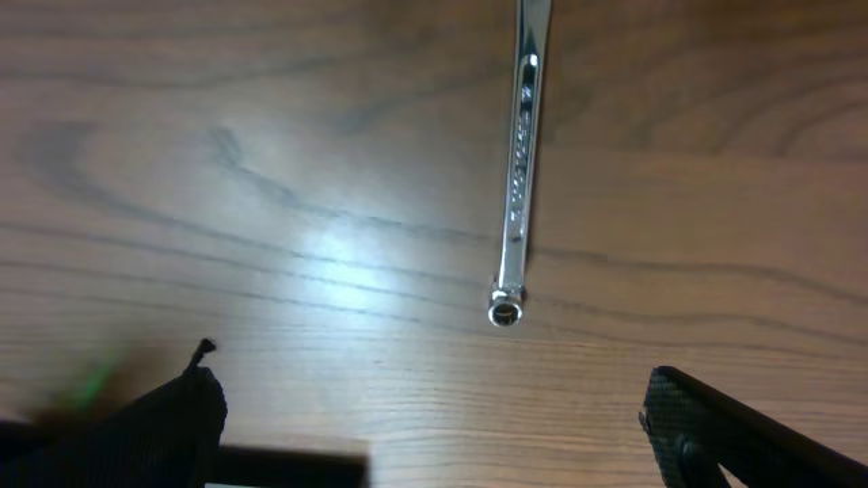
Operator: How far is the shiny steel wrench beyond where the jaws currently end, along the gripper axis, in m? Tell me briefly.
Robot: About 0.094 meters.
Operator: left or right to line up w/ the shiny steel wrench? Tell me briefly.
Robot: Should be right.
